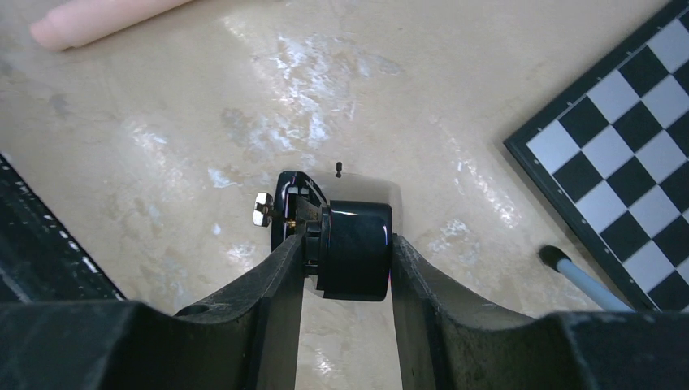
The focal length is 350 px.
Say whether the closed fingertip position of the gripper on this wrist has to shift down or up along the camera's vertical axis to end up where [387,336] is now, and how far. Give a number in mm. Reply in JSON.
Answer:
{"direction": "down", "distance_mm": 106}

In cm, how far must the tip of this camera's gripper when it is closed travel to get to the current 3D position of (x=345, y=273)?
0.6

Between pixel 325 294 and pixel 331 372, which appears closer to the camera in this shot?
pixel 325 294

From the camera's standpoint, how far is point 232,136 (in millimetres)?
328

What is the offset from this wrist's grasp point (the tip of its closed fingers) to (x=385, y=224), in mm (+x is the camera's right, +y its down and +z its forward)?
(17, -15, 6)

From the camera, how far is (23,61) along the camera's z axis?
31.9 cm

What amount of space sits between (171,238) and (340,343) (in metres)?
0.188

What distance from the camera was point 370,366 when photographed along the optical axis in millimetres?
340

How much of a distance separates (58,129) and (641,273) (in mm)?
556

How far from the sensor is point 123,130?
0.324 m

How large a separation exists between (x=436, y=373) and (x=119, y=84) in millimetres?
372

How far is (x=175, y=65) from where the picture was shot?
32.4cm

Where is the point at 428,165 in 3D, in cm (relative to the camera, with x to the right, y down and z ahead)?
(7.3, -3.3, 33.4)

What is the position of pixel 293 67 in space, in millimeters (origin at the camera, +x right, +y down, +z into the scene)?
(-53, -123, 327)

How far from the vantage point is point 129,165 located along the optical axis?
0.326 m

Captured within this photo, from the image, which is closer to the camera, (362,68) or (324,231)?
(324,231)

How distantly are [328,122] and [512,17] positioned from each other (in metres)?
0.200

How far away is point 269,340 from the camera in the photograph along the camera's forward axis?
0.247ft

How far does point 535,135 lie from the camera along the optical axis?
0.315 metres

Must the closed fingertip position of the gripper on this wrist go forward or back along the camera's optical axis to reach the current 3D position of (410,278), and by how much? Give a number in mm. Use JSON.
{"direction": "back", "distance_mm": 51}

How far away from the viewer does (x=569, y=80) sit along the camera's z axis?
13.18 inches

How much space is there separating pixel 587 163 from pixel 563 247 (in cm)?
8.3

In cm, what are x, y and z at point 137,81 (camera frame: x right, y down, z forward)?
(-19.7, -10.9, 32.3)

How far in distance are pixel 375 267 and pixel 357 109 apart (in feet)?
0.696

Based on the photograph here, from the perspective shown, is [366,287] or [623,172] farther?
[623,172]
